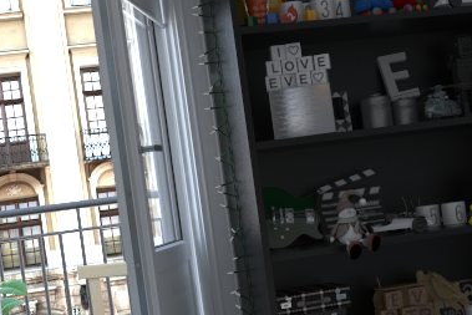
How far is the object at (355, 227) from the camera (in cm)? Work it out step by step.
Edges: (344, 192), (371, 251)
Real size ≈ 17.5 cm
Size in the image = √((371 − 344)² + (251 − 192)²) = 65 px
Focal length ≈ 1100 px
Distance from the camera = focal length × real size ÷ size in the image = 1100 × 17.5 ÷ 65 = 296.2 cm
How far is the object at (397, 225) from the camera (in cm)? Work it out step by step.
Edges: (372, 226), (430, 224)
Real size ≈ 16.5 cm
Size in the image = √((430 − 372)² + (226 − 224)²) = 58 px
Distance from the camera = focal length × real size ÷ size in the image = 1100 × 16.5 ÷ 58 = 312.9 cm
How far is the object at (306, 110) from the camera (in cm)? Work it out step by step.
Edges: (271, 115), (332, 107)
Real size ≈ 17.1 cm
Size in the image = √((332 − 271)² + (115 − 107)²) = 62 px
Distance from the camera = focal length × real size ÷ size in the image = 1100 × 17.1 ÷ 62 = 303.4 cm
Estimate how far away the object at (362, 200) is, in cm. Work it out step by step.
Edges: (317, 212), (381, 194)
Real size ≈ 19.5 cm
Size in the image = √((381 − 317)² + (212 − 194)²) = 66 px
Distance from the camera = focal length × real size ÷ size in the image = 1100 × 19.5 ÷ 66 = 325.0 cm
